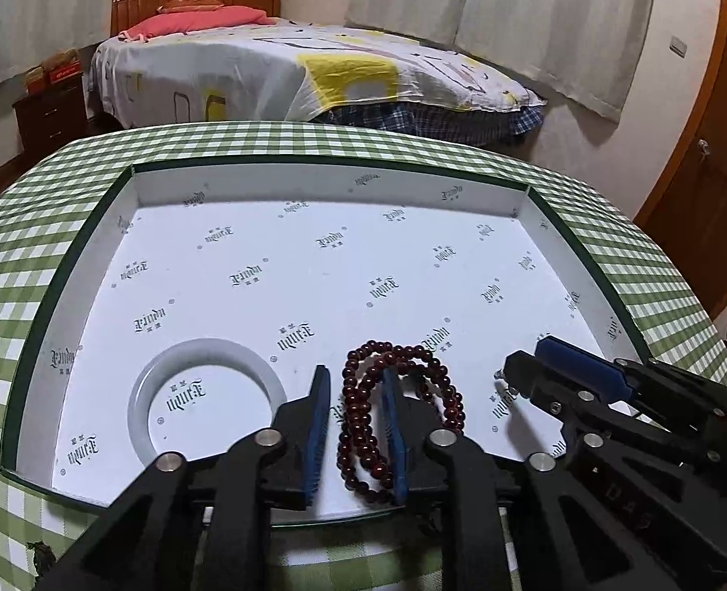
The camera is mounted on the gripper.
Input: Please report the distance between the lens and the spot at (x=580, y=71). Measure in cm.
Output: 96.3 cm
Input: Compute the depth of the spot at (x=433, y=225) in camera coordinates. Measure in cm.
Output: 23.4 cm
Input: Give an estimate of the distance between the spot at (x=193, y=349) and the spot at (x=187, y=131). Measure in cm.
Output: 35.1 cm
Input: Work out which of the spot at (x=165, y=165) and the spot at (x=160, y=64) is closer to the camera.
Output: the spot at (x=165, y=165)
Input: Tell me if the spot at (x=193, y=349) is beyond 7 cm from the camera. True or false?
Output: true
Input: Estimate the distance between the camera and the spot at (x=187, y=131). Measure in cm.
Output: 33.7 cm
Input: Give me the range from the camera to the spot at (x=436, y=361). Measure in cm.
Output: 13.5 cm
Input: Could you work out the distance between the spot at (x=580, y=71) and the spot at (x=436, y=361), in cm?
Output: 165.2 cm
